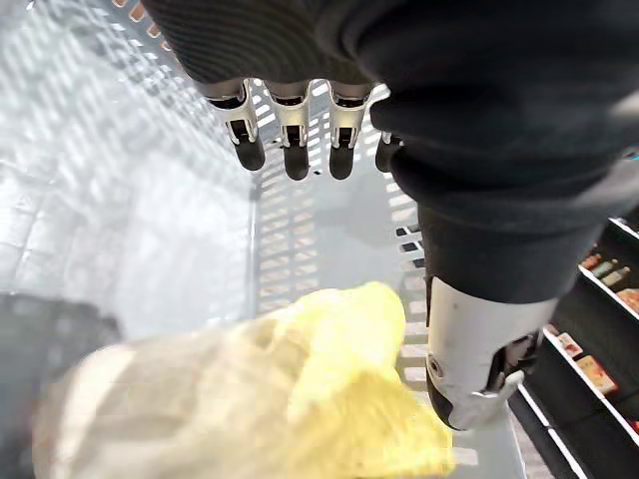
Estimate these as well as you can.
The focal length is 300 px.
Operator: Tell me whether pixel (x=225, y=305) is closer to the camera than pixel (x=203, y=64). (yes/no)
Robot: no
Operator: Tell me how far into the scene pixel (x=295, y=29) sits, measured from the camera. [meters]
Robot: approximately 0.062 m
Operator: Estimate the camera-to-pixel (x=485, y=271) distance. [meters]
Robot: approximately 0.077 m
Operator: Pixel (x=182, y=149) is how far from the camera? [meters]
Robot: approximately 0.310 m
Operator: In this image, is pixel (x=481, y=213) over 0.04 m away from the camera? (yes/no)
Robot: yes
